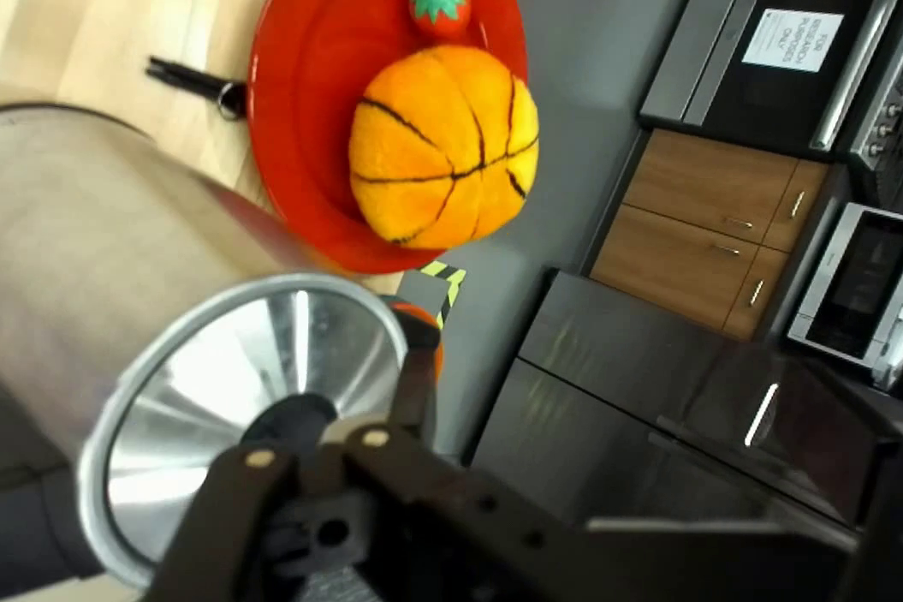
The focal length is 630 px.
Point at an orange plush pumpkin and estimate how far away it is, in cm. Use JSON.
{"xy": [446, 146], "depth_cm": 39.8}
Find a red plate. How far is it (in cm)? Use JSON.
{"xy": [296, 128], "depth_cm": 40.9}
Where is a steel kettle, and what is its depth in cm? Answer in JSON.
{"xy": [57, 214], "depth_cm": 21.5}
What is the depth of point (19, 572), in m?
0.168
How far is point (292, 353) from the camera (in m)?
0.200
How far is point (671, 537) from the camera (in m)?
0.096
